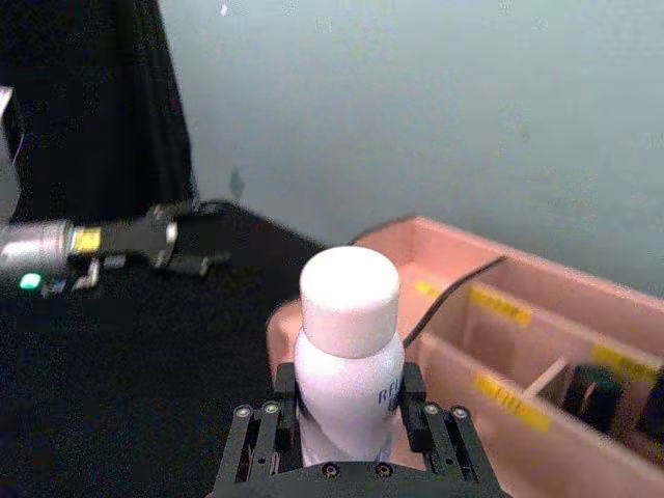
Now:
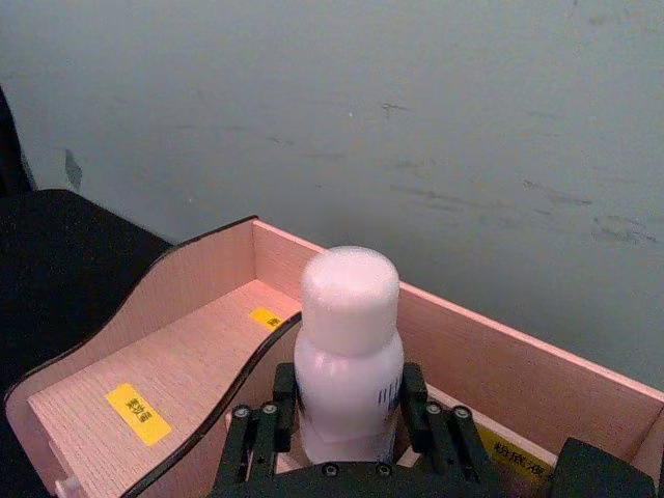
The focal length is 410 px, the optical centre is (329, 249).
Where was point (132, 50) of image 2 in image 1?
[307, 91]
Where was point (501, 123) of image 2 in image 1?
[626, 144]
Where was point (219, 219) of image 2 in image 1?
[366, 222]
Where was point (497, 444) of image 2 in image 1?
[623, 359]
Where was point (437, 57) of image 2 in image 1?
[572, 95]
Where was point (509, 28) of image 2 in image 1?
[636, 73]
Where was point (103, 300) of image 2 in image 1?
[277, 281]
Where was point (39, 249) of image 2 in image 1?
[221, 243]
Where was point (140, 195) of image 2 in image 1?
[295, 203]
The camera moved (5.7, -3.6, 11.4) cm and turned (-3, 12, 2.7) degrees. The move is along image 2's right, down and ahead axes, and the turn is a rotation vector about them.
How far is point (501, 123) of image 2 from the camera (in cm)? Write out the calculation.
Same point in image 1: (626, 144)
Lens distortion: small
With the camera's turn undone = (626, 144) rotated by (3, -12, -2.7) degrees = (509, 124)
Shift in x = 509 - 501 = 8 px, too small to triangulate
Estimated depth ≈ 25.6 cm
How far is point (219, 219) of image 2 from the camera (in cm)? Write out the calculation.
Same point in image 1: (366, 222)
Lens distortion: small
With the camera's turn undone = (366, 222) rotated by (3, -12, -2.7) degrees = (278, 200)
Shift in x = 278 - 219 = 59 px
Pixels from centre = 278 - 329 = -51 px
Depth = (focal length * move right - pixels from centre * move ahead) / shift = (410 * 5.7 - (-51) * 11.4) / 59 = (2337 - (-581.4)) / 59 = 2918.4 / 59 = 49.5 cm
